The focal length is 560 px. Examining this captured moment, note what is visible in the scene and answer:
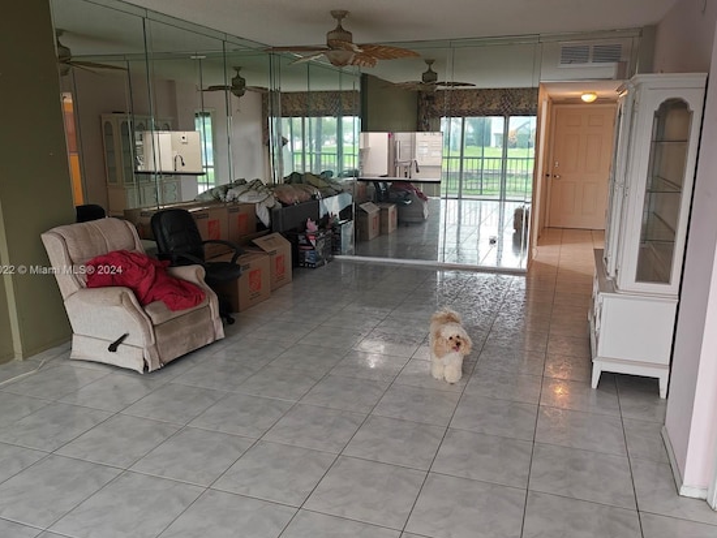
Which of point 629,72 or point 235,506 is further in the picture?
point 629,72

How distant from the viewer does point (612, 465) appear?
2576 mm

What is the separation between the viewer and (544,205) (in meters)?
8.59

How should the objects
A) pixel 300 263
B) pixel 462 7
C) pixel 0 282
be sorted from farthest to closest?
pixel 300 263
pixel 462 7
pixel 0 282

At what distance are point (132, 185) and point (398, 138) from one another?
10.4ft

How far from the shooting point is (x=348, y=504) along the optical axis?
232 centimetres

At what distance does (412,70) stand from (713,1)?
4019mm

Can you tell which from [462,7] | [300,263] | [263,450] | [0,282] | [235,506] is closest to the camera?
[235,506]

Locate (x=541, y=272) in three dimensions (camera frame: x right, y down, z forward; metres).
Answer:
(2.08, 0.04, 6.32)

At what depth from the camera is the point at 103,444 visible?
9.19 feet

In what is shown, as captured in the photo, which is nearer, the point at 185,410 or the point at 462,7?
the point at 185,410

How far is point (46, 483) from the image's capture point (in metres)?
2.49

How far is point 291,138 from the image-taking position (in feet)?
22.8

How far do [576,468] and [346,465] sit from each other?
1.07 meters

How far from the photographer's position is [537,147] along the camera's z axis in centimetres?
608

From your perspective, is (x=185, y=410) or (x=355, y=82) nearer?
(x=185, y=410)

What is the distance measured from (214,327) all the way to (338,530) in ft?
7.36

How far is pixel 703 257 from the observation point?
93.3 inches

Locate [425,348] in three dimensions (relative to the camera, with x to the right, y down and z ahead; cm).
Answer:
(49, 58, 405)

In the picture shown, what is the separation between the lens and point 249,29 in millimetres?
5495

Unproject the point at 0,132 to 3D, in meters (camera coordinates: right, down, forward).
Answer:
(-2.25, -0.86, 3.58)

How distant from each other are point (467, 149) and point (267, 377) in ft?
12.6

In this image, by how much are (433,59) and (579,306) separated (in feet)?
10.3
